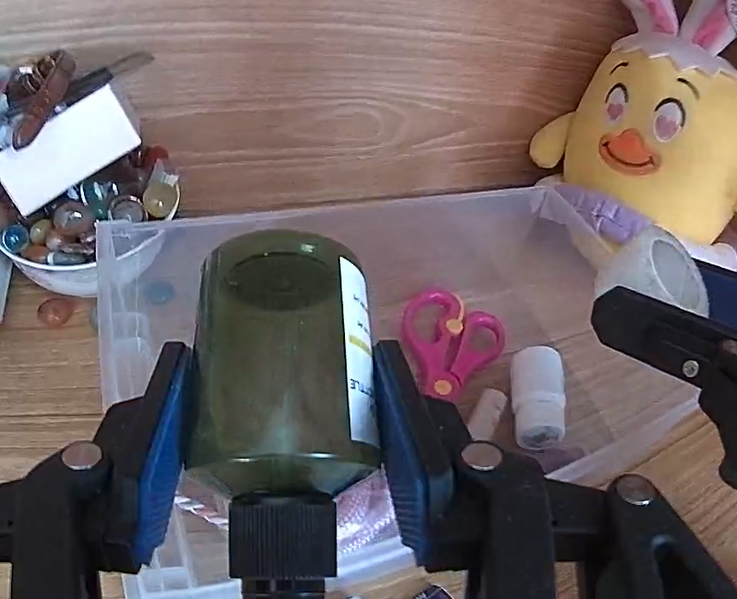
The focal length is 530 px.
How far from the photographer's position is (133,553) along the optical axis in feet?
0.214

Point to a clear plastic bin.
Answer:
[455,228]

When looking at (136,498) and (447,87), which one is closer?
(136,498)

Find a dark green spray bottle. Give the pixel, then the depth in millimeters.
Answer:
[283,346], 100 millimeters

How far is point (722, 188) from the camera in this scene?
28.5 cm

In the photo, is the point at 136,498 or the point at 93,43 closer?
the point at 136,498

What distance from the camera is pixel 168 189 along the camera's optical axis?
0.845 ft

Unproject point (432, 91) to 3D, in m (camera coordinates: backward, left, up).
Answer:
(-0.345, -0.048, 0.143)

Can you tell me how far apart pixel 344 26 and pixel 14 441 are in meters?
0.296

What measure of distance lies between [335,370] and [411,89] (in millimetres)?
288

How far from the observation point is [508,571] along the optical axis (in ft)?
0.198

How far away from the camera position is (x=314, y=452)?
0.090m

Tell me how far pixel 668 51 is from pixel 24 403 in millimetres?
438

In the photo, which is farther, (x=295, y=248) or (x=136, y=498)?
(x=295, y=248)

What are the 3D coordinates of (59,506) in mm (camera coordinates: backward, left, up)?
(-62, 42, -31)

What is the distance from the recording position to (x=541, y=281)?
12.84 inches

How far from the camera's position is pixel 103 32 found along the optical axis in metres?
0.237

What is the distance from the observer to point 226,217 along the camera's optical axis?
0.228 meters

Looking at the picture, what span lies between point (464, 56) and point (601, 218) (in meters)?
0.144
